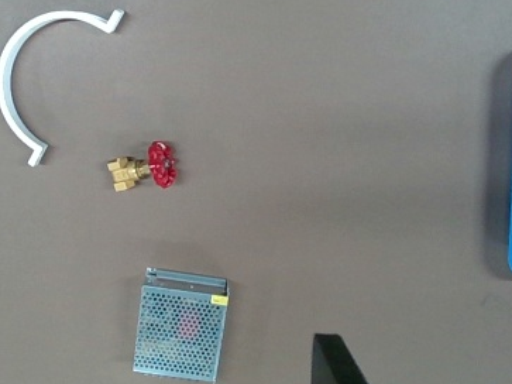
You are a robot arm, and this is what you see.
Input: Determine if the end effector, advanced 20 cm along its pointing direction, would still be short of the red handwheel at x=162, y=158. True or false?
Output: true
